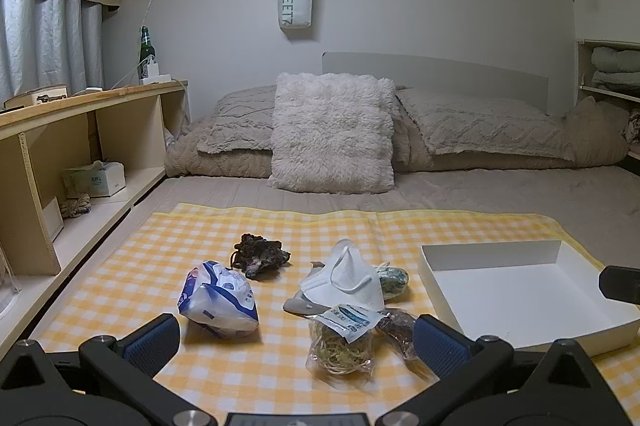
Which of the blue-white tissue pack or the yellow checked cloth is the shorter distance from the camera?
A: the blue-white tissue pack B: the yellow checked cloth
A
Ranking the fluffy white pillow and the empty white box by distance from the camera, which comes out farther?
A: the empty white box B: the fluffy white pillow
B
depth from camera for the small patterned pouch
A: 101.1 centimeters B: 202.5 centimeters C: 50.5 centimeters
C
How far is the dark scrunchie from where the picture was taken?
A: 35.6 centimeters B: 58.9 centimeters
B
